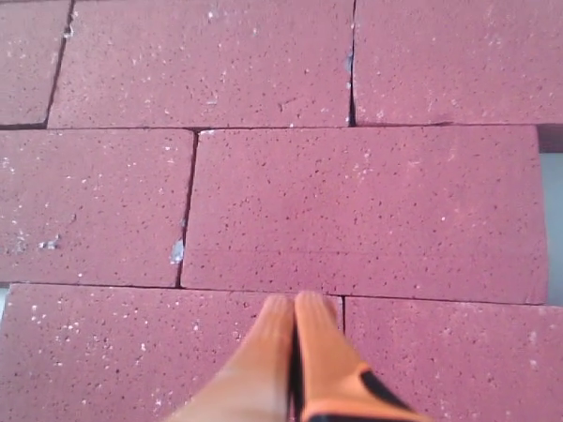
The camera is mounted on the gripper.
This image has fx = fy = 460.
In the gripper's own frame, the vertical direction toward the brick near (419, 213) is down.
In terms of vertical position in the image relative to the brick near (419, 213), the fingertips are further down.
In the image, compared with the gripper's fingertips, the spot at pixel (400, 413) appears lower.
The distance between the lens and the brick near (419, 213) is 309 mm.
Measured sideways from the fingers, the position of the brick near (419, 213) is 83 mm to the right.
